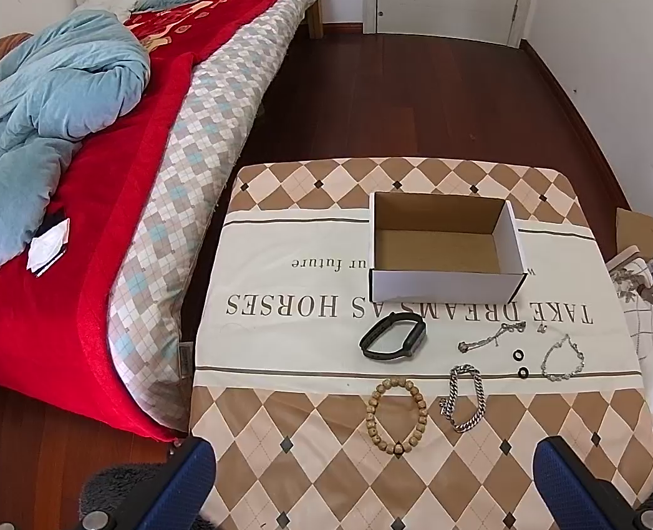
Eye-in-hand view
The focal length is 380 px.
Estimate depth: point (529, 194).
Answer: 554 millimetres
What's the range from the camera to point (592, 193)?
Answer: 1161 millimetres
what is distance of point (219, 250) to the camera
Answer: 541 millimetres
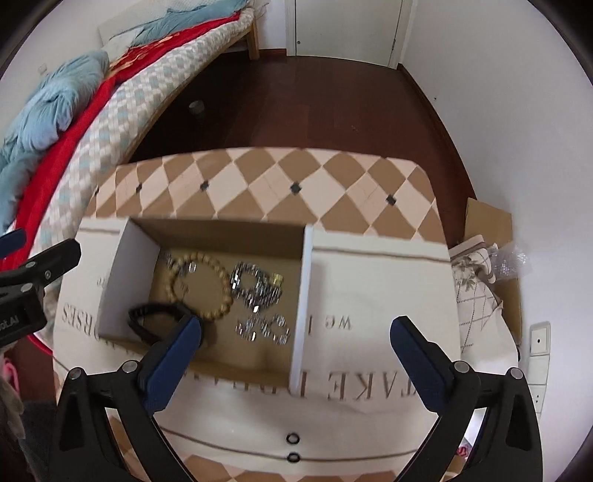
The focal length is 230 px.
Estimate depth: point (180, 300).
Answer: 219 millimetres
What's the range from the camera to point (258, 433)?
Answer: 168 millimetres
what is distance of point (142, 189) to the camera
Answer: 280 millimetres
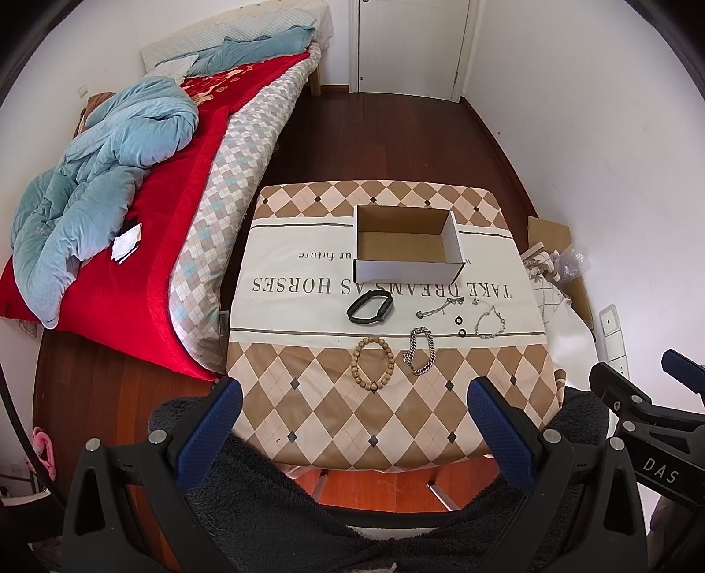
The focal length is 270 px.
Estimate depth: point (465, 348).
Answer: 419 millimetres
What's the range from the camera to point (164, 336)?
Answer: 443 millimetres
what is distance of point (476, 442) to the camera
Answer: 350 millimetres
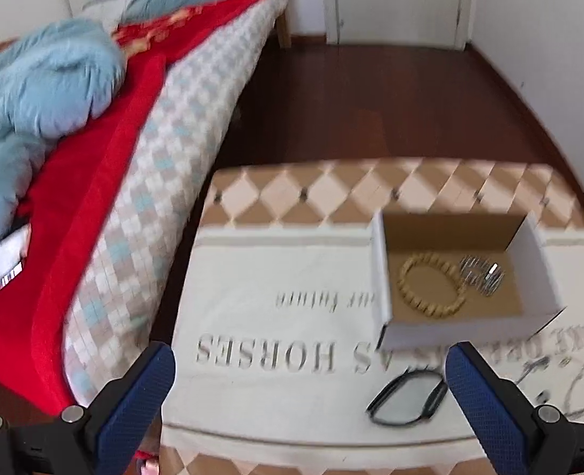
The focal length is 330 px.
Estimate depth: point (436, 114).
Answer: 1283 millimetres
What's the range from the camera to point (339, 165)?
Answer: 463 millimetres
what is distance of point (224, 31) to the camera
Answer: 887 millimetres
